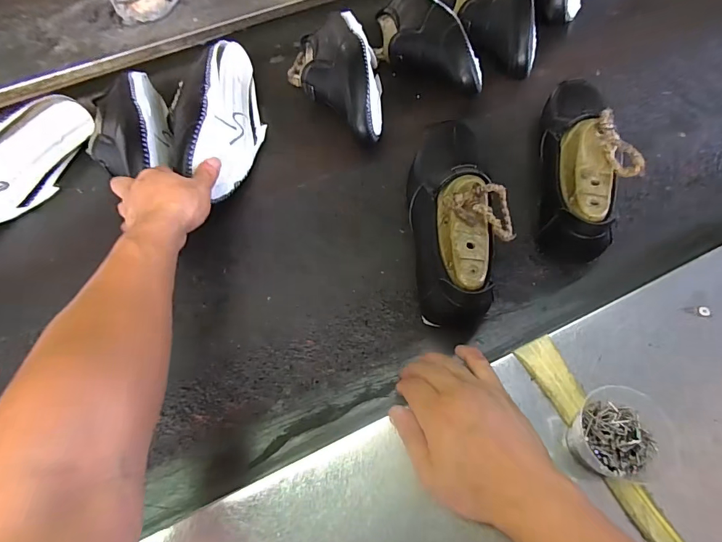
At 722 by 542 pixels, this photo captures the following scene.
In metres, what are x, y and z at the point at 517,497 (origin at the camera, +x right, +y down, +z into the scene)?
(0.103, 0.149, 0.264)

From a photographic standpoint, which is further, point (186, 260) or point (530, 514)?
point (186, 260)

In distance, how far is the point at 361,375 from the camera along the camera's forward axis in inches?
15.71

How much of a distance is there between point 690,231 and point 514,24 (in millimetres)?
355

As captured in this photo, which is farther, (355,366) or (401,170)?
(401,170)

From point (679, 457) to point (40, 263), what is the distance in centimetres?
76.0

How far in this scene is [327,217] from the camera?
502mm

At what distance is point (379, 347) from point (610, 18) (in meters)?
0.699

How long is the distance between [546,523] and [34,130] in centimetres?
70.7

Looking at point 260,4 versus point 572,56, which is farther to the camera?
point 260,4

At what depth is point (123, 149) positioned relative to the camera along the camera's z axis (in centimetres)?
48.0

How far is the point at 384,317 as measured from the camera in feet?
1.402

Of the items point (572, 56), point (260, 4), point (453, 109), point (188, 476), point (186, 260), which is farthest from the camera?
point (260, 4)

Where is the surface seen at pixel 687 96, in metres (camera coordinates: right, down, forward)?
(0.459, -0.245, 0.565)

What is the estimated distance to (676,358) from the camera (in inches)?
13.92

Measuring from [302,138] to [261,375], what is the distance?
0.343m

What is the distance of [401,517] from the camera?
0.998 ft

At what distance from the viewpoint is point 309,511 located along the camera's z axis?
1.014 ft

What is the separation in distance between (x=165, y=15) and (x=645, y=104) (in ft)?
2.563

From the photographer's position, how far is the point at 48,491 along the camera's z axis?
0.671ft

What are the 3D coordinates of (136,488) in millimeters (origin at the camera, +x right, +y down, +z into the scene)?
(-136, 132, 244)

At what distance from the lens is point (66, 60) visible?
2.167ft

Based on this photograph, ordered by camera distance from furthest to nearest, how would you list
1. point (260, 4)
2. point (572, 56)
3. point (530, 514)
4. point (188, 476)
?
1. point (260, 4)
2. point (572, 56)
3. point (188, 476)
4. point (530, 514)
